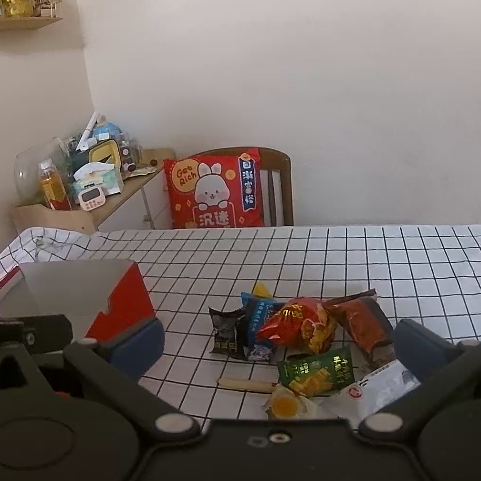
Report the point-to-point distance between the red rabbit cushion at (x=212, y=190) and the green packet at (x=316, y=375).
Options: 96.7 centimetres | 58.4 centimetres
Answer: 96.7 centimetres
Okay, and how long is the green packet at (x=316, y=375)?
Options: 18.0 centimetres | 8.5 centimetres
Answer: 8.5 centimetres
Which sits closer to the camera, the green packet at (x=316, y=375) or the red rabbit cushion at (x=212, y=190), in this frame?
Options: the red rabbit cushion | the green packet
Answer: the green packet
